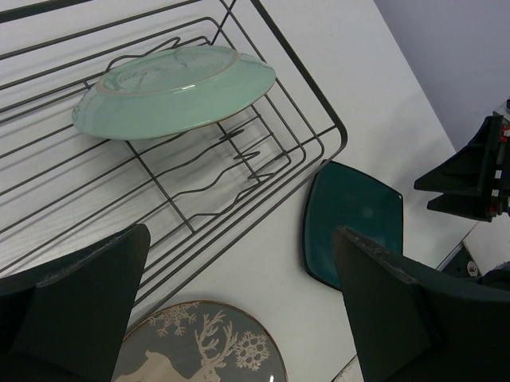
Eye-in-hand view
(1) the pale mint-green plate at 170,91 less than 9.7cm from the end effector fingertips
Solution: no
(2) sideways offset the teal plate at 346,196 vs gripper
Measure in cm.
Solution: right 14.3
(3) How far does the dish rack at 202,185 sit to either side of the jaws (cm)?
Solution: left 5.6
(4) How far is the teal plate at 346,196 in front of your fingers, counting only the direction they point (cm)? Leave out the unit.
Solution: 20.9
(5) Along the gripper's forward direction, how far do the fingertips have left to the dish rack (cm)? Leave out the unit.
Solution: 17.4
